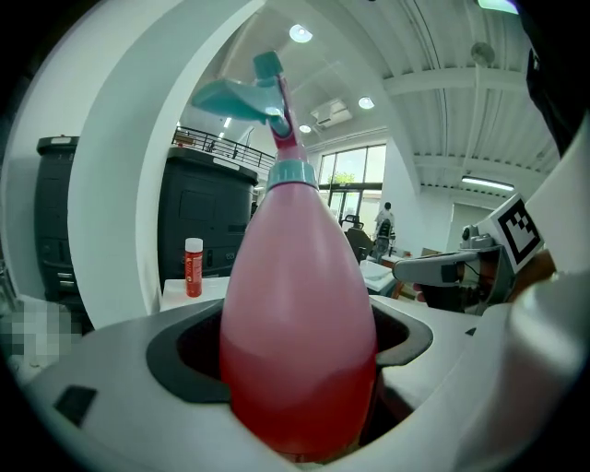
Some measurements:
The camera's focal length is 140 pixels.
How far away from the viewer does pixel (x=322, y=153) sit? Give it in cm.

Pixel (x=322, y=153) sits about 615 cm away.

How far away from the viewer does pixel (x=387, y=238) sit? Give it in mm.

2561 mm, roughly.

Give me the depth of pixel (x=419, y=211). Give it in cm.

331 cm.

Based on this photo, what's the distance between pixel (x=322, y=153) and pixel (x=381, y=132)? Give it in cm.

Approximately 293 cm.

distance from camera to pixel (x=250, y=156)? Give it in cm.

It's about 542 cm away.

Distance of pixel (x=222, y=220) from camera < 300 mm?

No.

